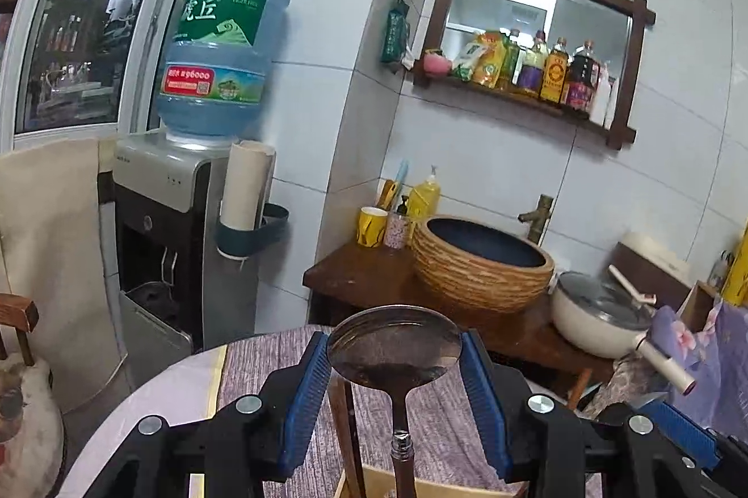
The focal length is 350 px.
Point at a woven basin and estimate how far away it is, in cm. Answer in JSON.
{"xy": [479, 266], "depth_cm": 72.6}
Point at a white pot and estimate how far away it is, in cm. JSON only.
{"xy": [596, 321], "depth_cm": 66.0}
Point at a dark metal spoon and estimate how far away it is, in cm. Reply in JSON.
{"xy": [395, 351], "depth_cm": 11.2}
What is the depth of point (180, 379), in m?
0.387
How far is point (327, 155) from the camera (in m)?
0.779
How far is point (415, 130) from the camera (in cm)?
109.9
